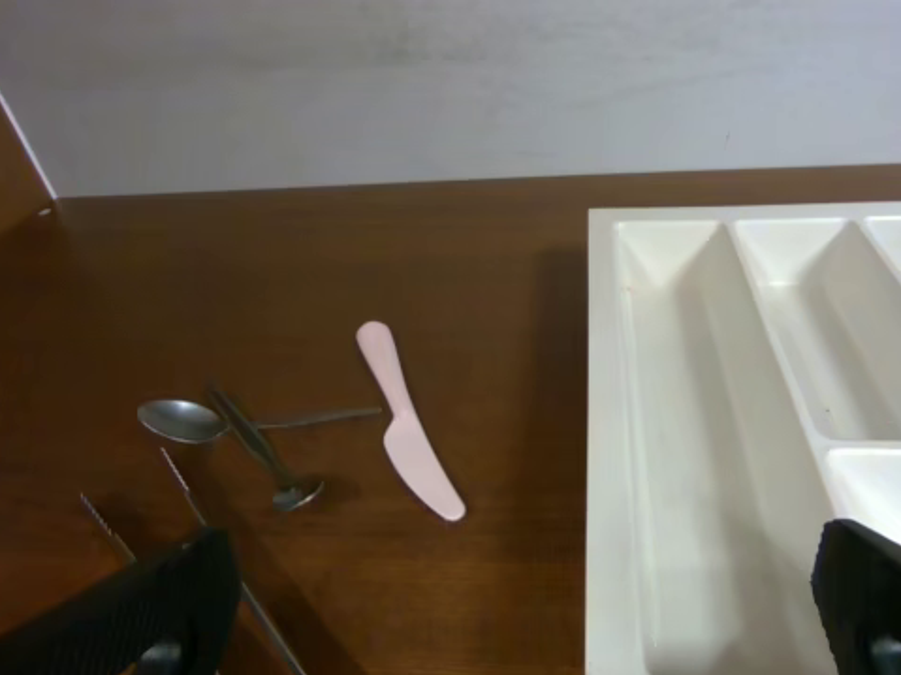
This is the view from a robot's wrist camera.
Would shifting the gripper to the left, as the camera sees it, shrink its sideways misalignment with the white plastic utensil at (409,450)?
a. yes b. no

a.

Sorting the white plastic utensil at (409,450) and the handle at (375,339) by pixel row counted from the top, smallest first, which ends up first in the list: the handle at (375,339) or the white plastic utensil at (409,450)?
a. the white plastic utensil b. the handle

b.

